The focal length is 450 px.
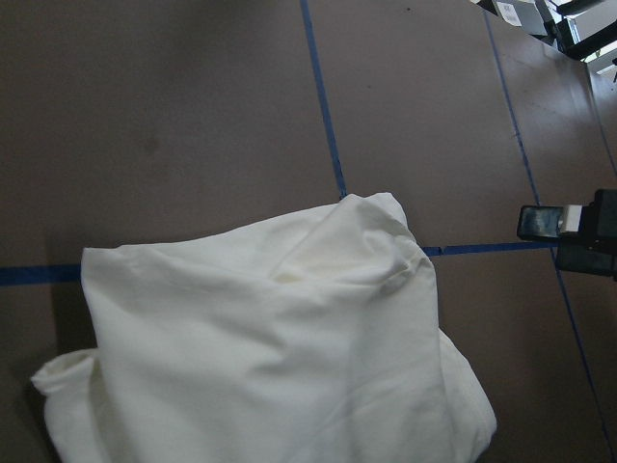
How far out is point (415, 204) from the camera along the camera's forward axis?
19.11 inches

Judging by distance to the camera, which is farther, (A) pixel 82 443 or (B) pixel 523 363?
(B) pixel 523 363

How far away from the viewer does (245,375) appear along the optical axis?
0.304m

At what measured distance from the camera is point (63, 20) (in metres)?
0.302

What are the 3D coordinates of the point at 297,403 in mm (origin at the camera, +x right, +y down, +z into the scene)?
(-8, 123, 326)

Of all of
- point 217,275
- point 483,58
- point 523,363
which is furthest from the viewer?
point 483,58

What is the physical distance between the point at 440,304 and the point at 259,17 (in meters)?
0.332

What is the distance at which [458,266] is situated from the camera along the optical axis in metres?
0.502

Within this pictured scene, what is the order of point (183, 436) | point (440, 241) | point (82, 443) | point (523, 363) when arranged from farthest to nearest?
point (523, 363), point (440, 241), point (183, 436), point (82, 443)

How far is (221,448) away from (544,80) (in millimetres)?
838

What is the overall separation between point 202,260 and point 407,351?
203mm

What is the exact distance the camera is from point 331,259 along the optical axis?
0.377 meters

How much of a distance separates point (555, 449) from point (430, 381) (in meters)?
0.249

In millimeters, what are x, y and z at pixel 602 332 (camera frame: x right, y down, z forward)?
(448, 150, 682)

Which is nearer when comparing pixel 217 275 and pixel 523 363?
pixel 217 275

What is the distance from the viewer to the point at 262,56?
0.406 m

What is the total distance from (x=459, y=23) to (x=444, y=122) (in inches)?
8.13

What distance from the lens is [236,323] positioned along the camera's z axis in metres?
0.305

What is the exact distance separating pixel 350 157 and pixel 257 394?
0.241 m

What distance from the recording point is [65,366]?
24.9 centimetres

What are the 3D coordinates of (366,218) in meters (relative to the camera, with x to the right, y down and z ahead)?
(0.051, -0.014, 0.397)

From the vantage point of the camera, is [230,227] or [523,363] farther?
[523,363]

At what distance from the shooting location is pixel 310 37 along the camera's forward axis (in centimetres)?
45.3
